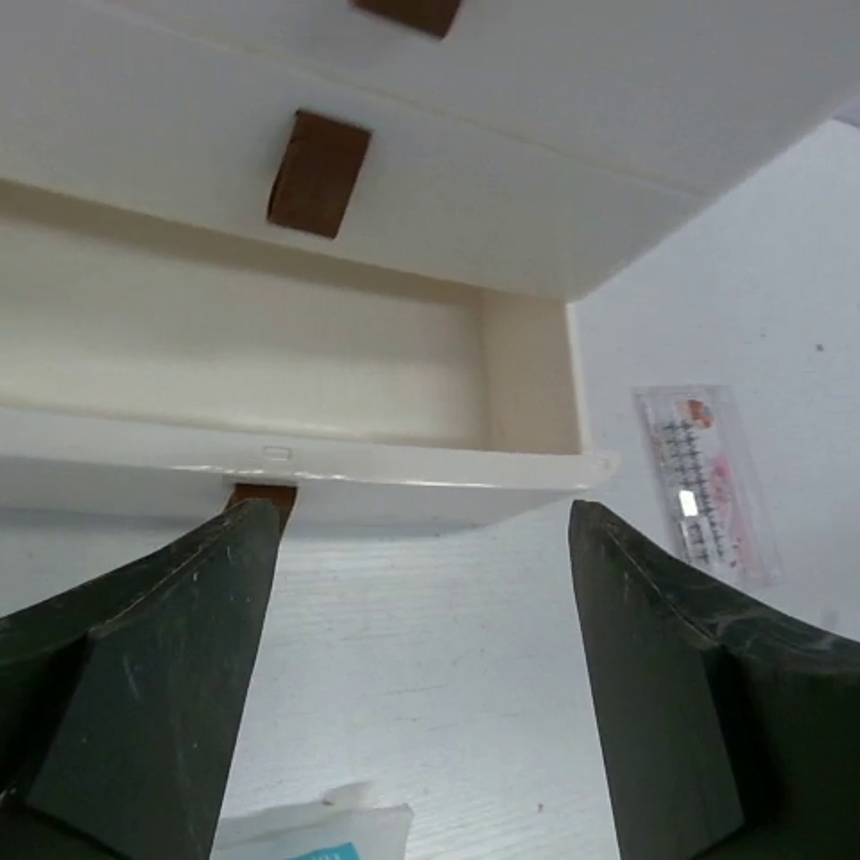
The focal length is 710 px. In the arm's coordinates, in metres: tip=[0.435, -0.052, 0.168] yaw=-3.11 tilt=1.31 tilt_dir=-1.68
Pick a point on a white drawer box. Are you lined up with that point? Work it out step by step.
White drawer box: at (94, 357)
Going straight down, the gripper lands at: (261, 610)
Offset right in the image ≈ -0.076 m
Offset up in the image ≈ 0.091 m
Image right, in the arm's axes = (cos(yaw), sin(yaw)) = (cos(-3.11), sin(-3.11)) = (-1.000, -0.032)
Image up, in the arm's axes = (-sin(yaw), cos(yaw)) = (0.032, -1.000)
Move = offset right × image right + offset up × image up = -0.076 × (-1.000, -0.032) + 0.091 × (0.032, -1.000) = (0.079, -0.089) m
New position = tip + move = (0.435, -0.052) + (0.079, -0.089) = (0.514, -0.141) m
Distance to move = √(0.079² + (-0.089)²) = 0.119 m
Lined up (within 0.02 m)? 0.119 ≥ 0.02, so no
